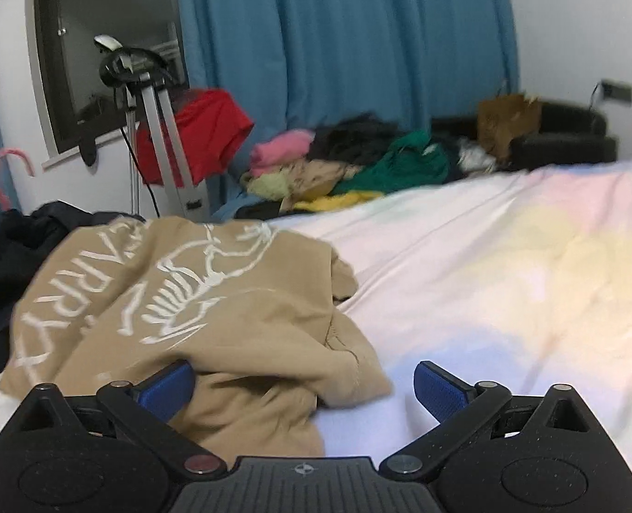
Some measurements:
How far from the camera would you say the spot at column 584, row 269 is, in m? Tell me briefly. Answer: 0.288 metres or so.
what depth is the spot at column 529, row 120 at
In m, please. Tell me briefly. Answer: I'd estimate 1.165 metres.
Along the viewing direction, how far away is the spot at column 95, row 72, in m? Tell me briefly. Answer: Depth: 1.159 metres.
